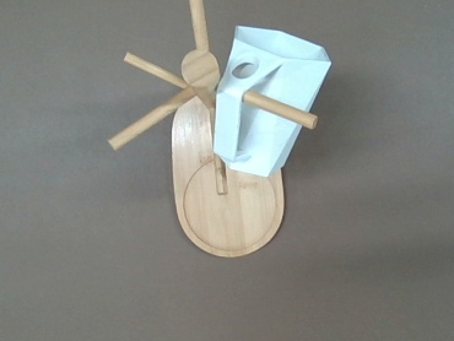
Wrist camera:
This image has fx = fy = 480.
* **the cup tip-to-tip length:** 116 mm
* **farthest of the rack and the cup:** The rack
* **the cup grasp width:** 74 mm
